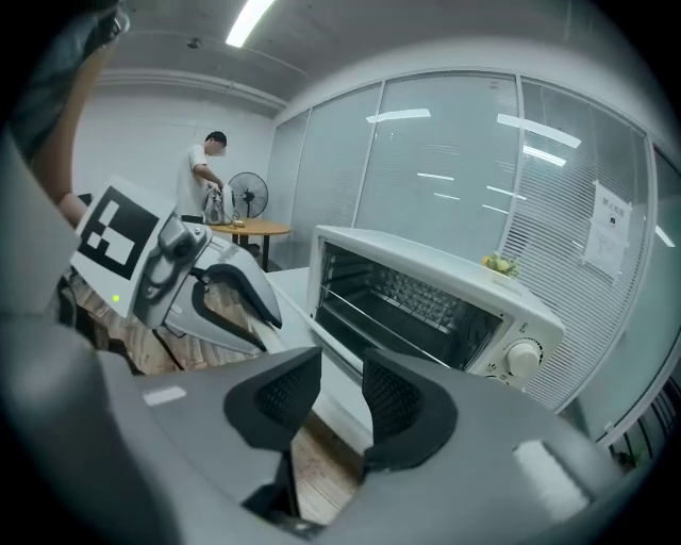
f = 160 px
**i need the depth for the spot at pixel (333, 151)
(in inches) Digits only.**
57.0

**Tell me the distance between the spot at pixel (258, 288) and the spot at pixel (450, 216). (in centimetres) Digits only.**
112.2

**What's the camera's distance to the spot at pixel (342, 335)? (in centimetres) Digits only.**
36.9

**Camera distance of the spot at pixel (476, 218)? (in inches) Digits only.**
30.6

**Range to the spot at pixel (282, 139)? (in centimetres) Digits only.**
211.7

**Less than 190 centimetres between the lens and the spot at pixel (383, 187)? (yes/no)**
Yes.

